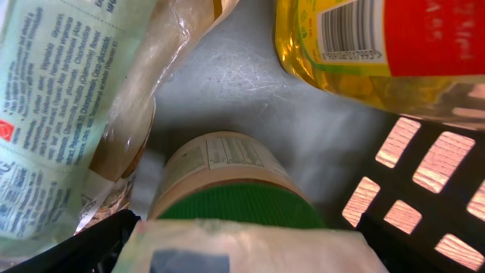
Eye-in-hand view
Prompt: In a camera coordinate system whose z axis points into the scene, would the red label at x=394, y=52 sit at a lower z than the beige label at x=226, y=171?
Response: Yes.

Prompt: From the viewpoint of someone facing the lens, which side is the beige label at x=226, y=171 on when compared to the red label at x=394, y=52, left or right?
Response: Right.

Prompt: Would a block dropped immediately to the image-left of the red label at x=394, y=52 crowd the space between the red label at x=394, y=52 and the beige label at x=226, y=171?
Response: Yes.

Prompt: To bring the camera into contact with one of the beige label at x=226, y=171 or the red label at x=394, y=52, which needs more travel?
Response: The beige label.

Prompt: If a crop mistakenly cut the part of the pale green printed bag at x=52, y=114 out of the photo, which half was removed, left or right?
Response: Left.

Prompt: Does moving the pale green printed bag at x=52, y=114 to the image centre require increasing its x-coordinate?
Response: Yes.

